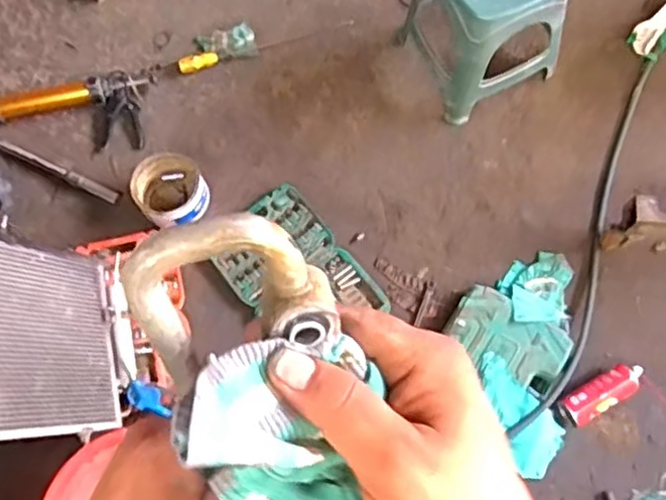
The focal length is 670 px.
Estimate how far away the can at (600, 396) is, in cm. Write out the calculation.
Endpoints: (561, 419), (642, 367)
Physical span ≈ 20.3 cm
Span in the image = sqrt((642 - 561)^2 + (419 - 367)^2) = 96 px
Depth = focal length * physical span / span in the image = 670 * 20.3 / 96 = 141.7 cm
